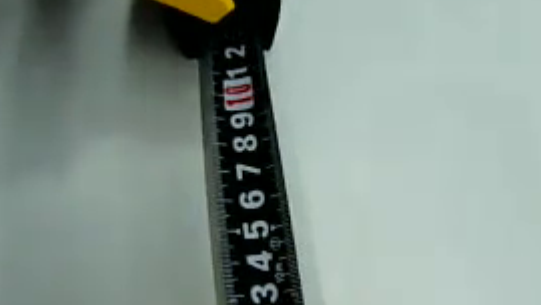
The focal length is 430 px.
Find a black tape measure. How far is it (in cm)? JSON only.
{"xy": [255, 249], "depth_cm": 12.0}
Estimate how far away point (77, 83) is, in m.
0.163
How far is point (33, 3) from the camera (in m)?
0.181
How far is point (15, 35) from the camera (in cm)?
17.4
